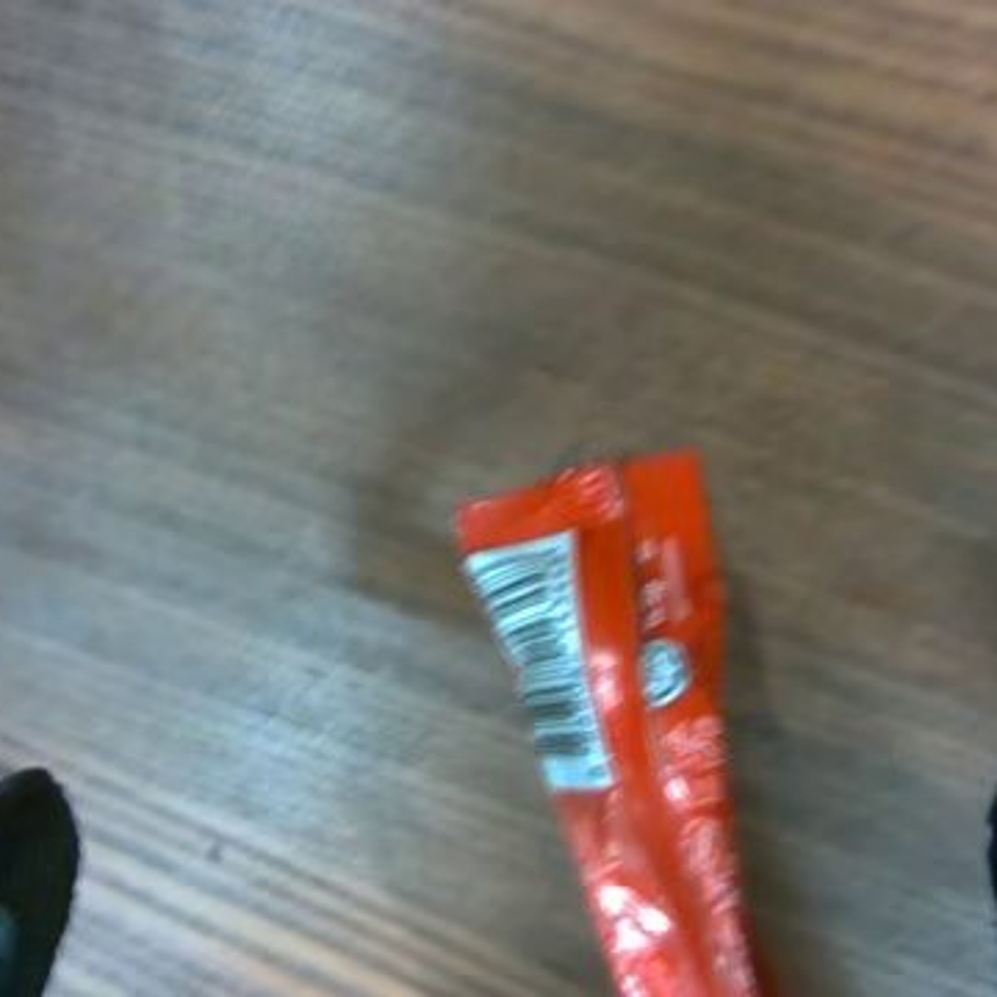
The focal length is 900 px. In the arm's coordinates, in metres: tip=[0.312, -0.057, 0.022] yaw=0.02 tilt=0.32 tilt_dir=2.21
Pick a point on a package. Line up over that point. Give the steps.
Package: pixel (594, 571)
Going straight down, the gripper lands at: (556, 741)
Error right in the image ≈ 0.003 m
Error up in the image ≈ 0.021 m
Image right, in the arm's axes = (cos(yaw), sin(yaw)) = (cos(0.02), sin(0.02)) = (1.000, 0.020)
Image up, in the arm's axes = (-sin(yaw), cos(yaw)) = (-0.020, 1.000)
Move = error right · image right + error up · image up = 0.003 · (1.000, 0.020) + 0.021 · (-0.020, 1.000) = (0.003, 0.021) m
New position = tip + move = (0.312, -0.057) + (0.003, 0.021) = (0.315, -0.036) m
Length of the move = √(0.003² + 0.021²) = 0.021 m
Lined up before moving (within 0.02 m)? 0.021 ≥ 0.02, so no
